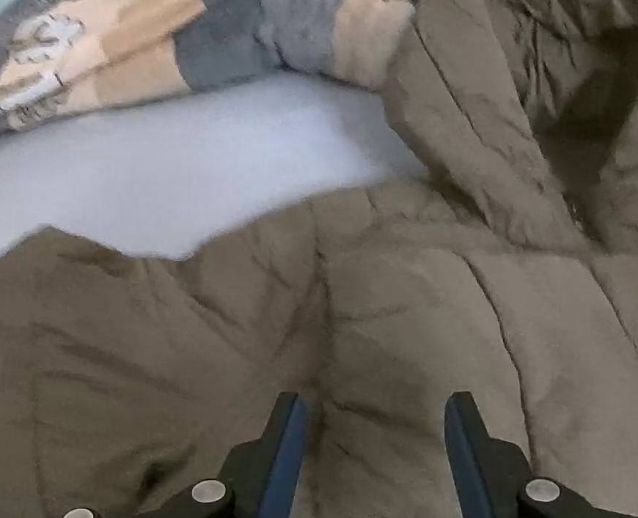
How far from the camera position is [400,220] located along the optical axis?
0.900ft

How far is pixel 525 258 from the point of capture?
20.7 cm

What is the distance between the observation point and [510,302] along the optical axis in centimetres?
18.1

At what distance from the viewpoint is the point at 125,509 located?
0.493 ft

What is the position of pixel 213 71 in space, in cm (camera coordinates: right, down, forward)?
(-12.6, -21.7, 48.3)

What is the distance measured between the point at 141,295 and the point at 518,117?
26.3 centimetres

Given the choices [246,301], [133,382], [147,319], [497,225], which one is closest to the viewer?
[133,382]

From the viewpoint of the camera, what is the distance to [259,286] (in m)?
0.24

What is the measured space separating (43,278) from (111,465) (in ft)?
0.38

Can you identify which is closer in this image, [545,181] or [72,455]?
[72,455]

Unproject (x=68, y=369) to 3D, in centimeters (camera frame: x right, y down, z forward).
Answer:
(-11.6, 4.8, 18.0)

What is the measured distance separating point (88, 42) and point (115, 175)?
0.732 feet

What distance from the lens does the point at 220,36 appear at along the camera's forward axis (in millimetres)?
455

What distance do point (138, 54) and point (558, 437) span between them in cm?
53.3

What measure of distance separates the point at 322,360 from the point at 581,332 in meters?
0.12

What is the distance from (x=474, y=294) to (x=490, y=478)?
0.376 feet

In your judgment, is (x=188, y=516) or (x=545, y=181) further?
(x=545, y=181)

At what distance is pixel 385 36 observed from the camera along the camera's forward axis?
0.42 m

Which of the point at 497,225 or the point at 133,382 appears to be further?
the point at 497,225

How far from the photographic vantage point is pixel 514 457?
82 mm

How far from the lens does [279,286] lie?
0.24 metres

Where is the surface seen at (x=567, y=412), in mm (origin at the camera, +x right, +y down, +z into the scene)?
(92, 58, 144)

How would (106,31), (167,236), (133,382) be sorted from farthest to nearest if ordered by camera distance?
1. (106,31)
2. (167,236)
3. (133,382)
